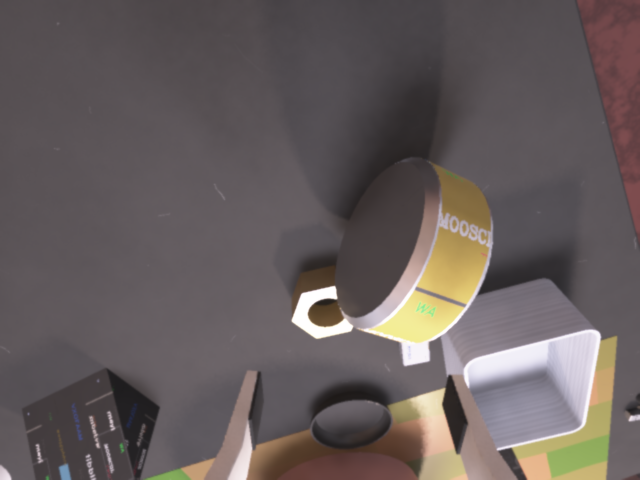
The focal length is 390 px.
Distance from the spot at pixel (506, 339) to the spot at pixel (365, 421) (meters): 0.16
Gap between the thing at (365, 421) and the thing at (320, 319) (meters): 0.08
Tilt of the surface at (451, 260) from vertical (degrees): 59
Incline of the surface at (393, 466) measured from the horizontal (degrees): 72
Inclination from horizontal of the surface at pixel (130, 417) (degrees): 90
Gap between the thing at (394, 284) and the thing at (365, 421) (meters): 0.12
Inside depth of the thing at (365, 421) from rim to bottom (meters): 0.01
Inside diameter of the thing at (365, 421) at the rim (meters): 0.07
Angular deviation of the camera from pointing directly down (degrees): 33
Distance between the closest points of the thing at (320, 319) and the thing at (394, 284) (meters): 0.01
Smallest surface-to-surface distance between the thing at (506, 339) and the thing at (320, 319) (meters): 0.06
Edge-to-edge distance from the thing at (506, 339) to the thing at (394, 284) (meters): 0.06
